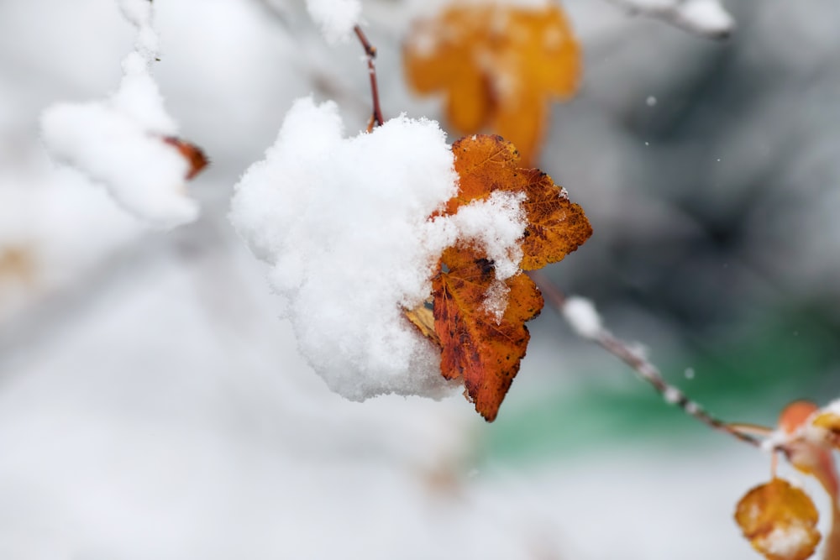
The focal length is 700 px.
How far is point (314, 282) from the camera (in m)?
0.122
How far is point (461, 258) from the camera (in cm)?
12.0
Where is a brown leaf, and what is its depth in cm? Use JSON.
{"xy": [476, 285], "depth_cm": 12.0}
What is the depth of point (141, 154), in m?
0.143
